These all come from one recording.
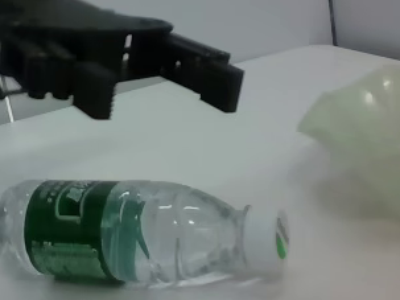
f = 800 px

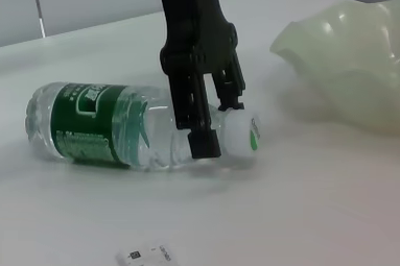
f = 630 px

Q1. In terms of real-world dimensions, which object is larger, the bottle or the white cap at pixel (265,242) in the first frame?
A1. The bottle

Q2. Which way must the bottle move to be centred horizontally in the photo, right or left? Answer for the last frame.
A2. Right

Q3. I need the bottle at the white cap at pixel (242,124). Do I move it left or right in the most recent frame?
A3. Right

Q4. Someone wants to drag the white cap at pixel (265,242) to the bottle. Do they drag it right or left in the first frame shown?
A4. Left

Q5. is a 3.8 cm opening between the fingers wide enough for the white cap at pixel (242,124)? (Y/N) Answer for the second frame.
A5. Y

